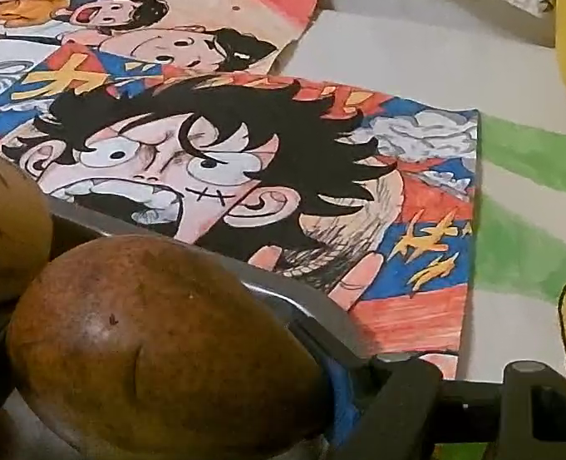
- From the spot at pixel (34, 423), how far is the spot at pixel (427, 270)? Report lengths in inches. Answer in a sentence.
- Between the spot at pixel (34, 423) and the spot at pixel (427, 270), the distance is 5.5 in.
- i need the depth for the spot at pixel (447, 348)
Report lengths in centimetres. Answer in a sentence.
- The spot at pixel (447, 348) sits 18.3 cm from the camera.
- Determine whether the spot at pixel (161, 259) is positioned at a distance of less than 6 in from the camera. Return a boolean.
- True
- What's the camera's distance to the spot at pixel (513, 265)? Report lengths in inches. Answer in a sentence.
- The z-distance from the camera to the spot at pixel (513, 265) is 9.0 in.
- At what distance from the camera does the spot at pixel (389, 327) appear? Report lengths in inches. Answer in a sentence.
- From where the picture was taken, the spot at pixel (389, 327) is about 7.7 in away.
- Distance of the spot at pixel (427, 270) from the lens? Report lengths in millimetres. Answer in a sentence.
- Seen from the camera, the spot at pixel (427, 270) lies at a depth of 219 mm.
